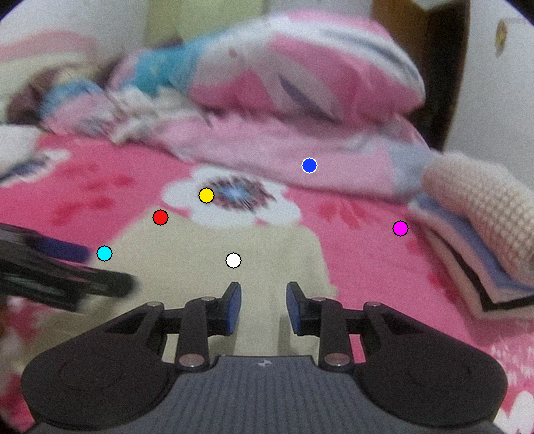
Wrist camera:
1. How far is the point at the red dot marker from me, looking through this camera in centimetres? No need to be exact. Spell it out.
twenty-five centimetres
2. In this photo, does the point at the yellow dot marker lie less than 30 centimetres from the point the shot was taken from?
no
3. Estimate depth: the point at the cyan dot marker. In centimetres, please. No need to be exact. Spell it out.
twenty centimetres
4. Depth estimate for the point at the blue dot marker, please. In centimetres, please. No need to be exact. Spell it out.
fifty centimetres
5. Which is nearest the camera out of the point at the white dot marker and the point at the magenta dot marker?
the point at the white dot marker
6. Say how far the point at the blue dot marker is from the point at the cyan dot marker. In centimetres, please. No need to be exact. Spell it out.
forty-two centimetres
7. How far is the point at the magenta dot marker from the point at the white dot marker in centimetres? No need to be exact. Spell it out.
thirty-five centimetres
